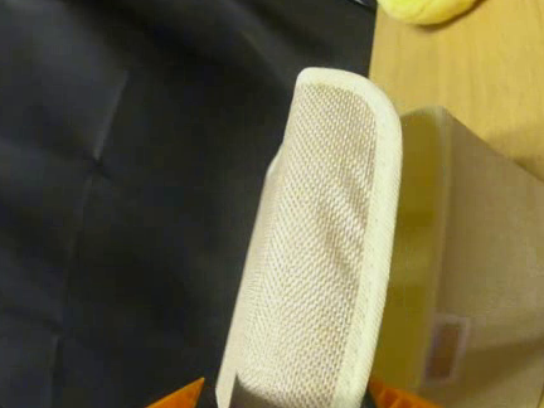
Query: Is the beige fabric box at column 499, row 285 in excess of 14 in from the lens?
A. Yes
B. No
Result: B.
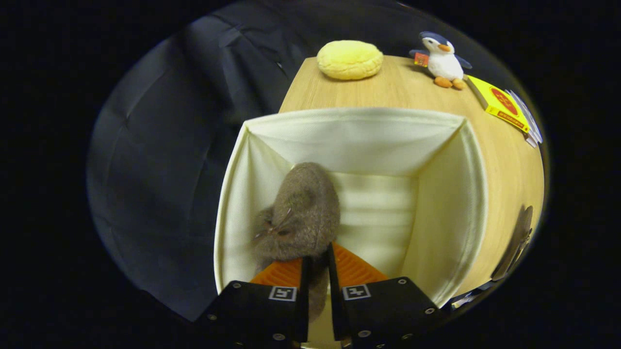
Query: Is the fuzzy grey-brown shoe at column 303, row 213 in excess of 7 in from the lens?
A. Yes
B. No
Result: B.
